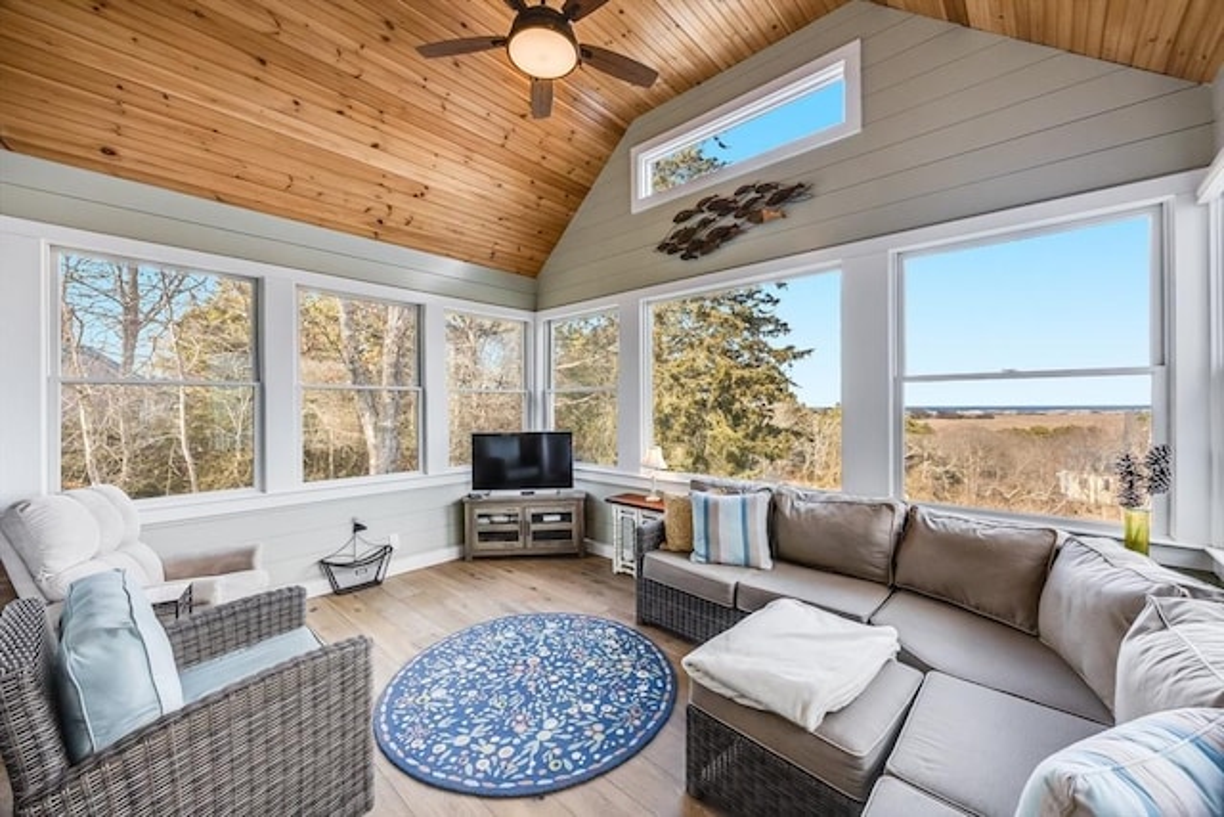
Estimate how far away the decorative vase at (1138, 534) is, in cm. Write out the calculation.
Edge pixels: (1140, 507), (1140, 554)
True span ≈ 20.6 cm
Span in pixels = 554 - 507 = 47 px
Focal length ≈ 480 px
Distance = focal length · true span / span in pixels = 480 · 20.6 / 47 = 210.4 cm
